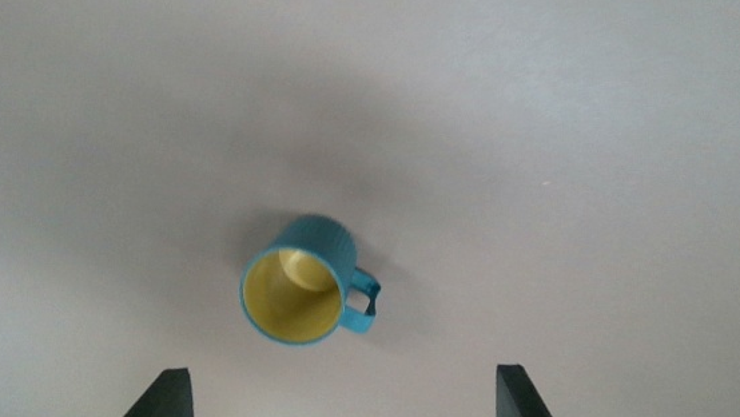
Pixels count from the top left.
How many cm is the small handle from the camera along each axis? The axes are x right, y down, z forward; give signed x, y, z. [-1.6, 10.5, 40.2]
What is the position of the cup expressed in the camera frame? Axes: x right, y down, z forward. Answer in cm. [-7.6, 9.1, 48.4]
